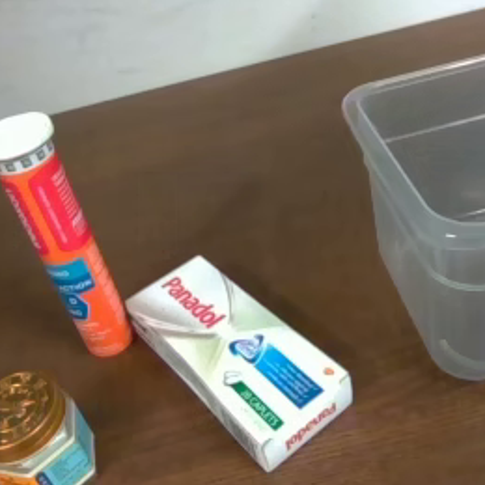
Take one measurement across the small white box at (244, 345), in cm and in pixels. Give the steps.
Actual span ≈ 5.1 cm
Edge pixels: (196, 391), (276, 317)
Apparent span = √((276 − 196)² + (391 − 317)²) = 109 px
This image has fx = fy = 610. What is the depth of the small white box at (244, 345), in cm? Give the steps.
Distance = focal length × actual span / apparent span = 610 × 5.1 / 109 = 28.5 cm
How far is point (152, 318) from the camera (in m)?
0.311
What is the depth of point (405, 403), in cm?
27.6
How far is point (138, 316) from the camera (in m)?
0.316
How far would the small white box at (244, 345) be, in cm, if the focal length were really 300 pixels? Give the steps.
Distance = focal length × actual span / apparent span = 300 × 5.1 / 109 = 14.0 cm
